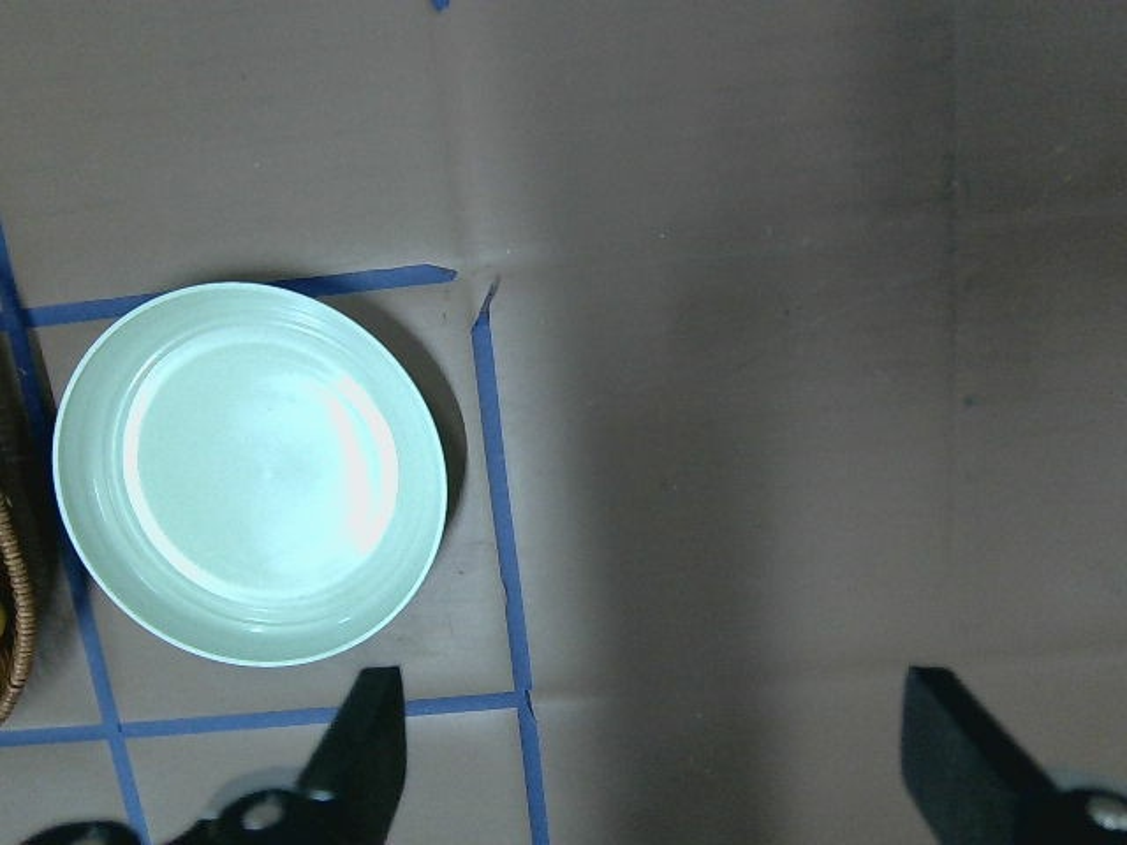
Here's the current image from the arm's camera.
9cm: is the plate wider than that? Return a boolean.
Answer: True
